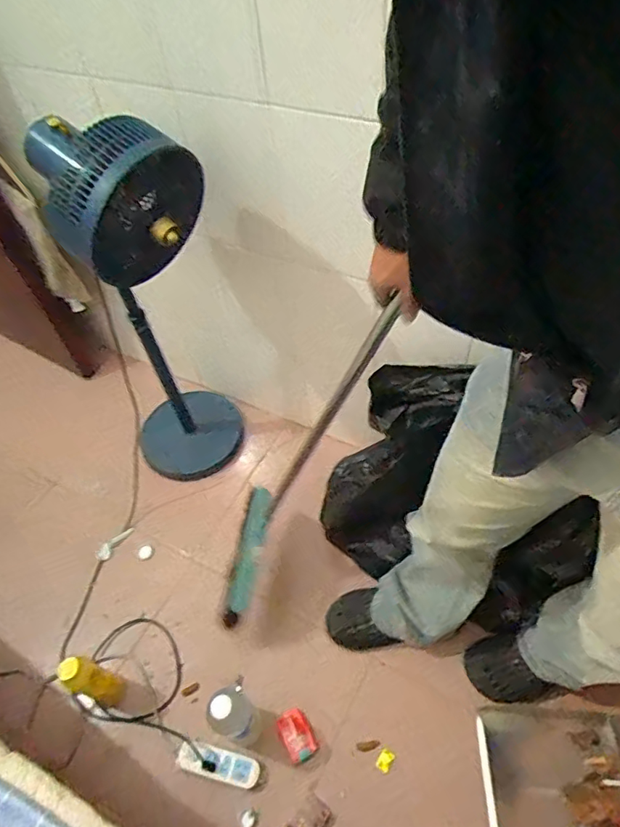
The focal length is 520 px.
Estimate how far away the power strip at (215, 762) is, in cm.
104.7
